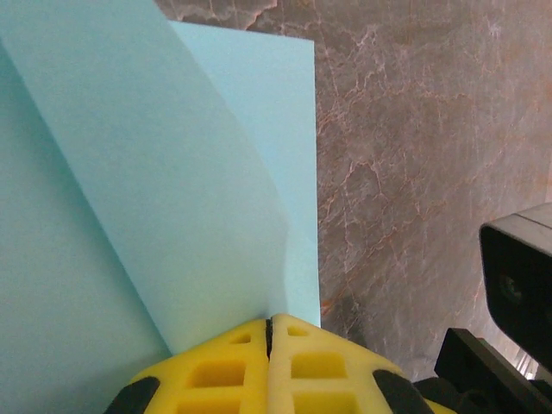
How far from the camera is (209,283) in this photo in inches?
3.12

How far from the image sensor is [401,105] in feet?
0.462

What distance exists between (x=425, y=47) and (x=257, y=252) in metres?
0.127

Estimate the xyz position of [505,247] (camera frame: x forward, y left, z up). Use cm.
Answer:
(9.9, -6.9, -1.2)

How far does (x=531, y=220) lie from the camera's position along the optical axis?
0.100 metres

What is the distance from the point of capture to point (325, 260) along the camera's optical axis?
0.114 metres

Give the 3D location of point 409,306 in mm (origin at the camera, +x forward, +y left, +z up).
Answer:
(169, -69, -49)

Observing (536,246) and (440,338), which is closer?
(536,246)

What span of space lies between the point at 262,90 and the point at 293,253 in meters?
0.046

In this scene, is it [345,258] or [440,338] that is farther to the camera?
[440,338]

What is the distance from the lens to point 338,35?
10.6cm

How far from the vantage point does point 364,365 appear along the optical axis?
65 mm

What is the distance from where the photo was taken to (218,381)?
0.238 ft

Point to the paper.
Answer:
(172, 172)

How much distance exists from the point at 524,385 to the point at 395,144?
9.8cm

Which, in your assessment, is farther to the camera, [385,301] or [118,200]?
[385,301]

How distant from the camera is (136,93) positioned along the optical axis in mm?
63

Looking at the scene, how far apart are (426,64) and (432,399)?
5.43 inches
